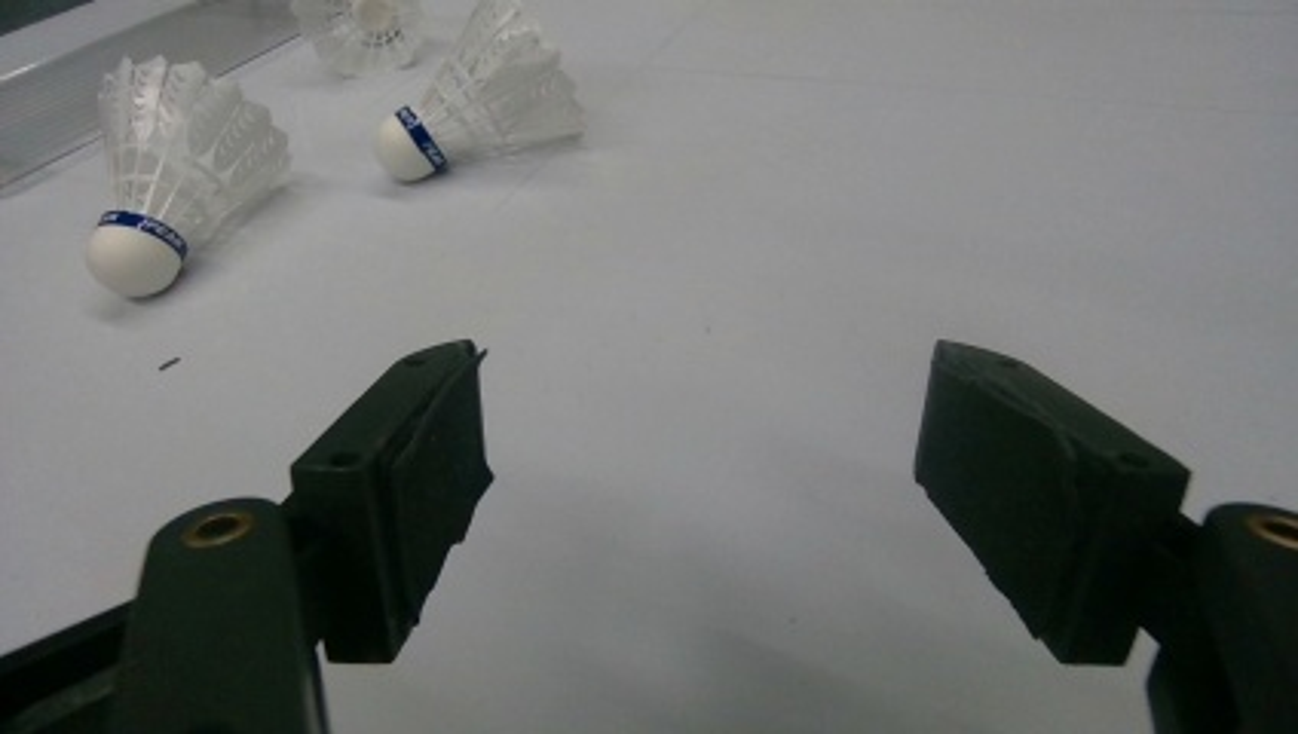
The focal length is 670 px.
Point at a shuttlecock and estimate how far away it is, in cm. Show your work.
Position in the image: (197, 148)
Endpoints: (183, 266), (199, 64)
Size in pixels = √((199 − 183)² + (266 − 64)²) = 203 px
Real size ≈ 7.2 cm
Depth = focal length × real size ÷ size in pixels = 670 × 7.2 ÷ 203 = 23.8 cm
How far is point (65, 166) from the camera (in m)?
0.311
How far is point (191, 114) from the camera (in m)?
0.230
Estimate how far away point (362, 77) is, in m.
0.356
